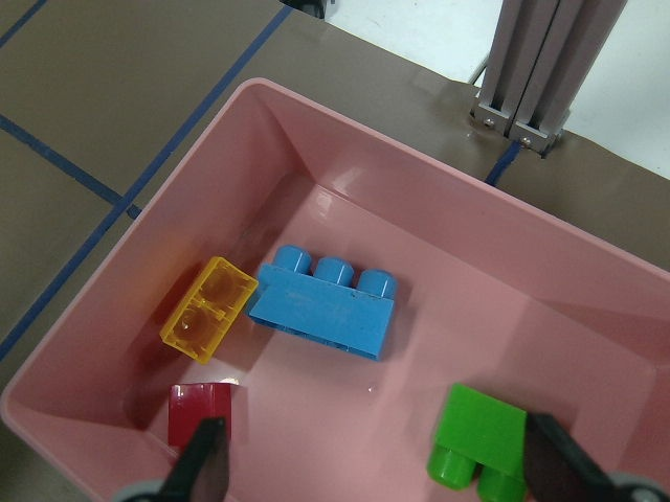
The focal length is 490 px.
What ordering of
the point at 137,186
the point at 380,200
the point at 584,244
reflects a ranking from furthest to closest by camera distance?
the point at 137,186 > the point at 380,200 > the point at 584,244

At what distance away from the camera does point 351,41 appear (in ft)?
1.428

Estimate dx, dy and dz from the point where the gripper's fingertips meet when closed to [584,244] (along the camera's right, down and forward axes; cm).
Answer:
(11.7, -6.1, 9.3)

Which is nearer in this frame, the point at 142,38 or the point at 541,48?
the point at 541,48

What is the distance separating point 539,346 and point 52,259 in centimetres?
38.2

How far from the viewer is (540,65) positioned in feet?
1.000

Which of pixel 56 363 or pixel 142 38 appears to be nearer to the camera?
pixel 56 363

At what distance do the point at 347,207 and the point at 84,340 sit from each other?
201mm

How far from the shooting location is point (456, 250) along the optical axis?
13.57 inches

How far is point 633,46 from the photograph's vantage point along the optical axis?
476 mm

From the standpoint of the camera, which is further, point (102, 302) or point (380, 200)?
point (380, 200)

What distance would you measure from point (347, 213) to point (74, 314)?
0.648ft

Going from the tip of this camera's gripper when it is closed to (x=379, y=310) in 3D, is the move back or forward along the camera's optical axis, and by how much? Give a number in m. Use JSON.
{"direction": "forward", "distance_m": 0.154}

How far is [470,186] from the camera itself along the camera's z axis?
0.878ft

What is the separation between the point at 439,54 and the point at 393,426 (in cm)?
36.8

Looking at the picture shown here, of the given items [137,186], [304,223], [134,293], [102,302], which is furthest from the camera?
[137,186]

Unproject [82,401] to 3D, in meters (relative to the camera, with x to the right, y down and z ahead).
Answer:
(-0.158, 0.093, 0.302)

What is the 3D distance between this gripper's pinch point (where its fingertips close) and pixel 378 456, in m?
0.177

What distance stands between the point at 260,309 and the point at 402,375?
0.352ft

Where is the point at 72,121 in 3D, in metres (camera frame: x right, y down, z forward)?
(-0.242, -0.118, 0.444)

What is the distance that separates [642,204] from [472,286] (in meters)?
0.139

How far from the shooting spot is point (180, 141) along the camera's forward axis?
42.2 cm

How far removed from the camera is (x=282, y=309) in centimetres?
32.2

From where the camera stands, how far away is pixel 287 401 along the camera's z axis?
33.7 cm

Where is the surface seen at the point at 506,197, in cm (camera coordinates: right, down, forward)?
(9.1, -2.9, 26.1)

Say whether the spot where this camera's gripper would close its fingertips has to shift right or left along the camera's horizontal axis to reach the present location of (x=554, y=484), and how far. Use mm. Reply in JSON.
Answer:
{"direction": "right", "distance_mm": 44}

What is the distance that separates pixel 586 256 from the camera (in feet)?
0.856
